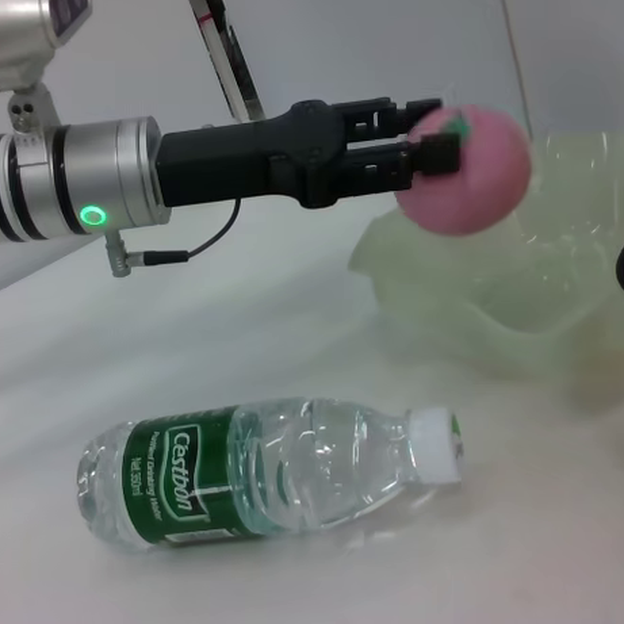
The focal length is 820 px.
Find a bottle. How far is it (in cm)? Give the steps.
Pixel: (291, 464)
Opposite edges: (77, 489), (462, 447)
Apparent size = sqrt((462 - 77)^2 + (489 - 447)^2) = 387 px
Actual size: about 18.3 cm
Depth = focal length * actual size / apparent size = 820 * 18.3 / 387 = 38.8 cm
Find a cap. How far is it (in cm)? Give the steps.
Pixel: (432, 427)
Opposite edges: (430, 407), (441, 484)
Apparent size = sqrt((441 - 430)^2 + (484 - 407)^2) = 78 px
Actual size: about 3.2 cm
Depth = focal length * actual size / apparent size = 820 * 3.2 / 78 = 33.6 cm
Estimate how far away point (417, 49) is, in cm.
64.9
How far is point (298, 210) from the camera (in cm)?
75.8
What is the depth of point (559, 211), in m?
0.534
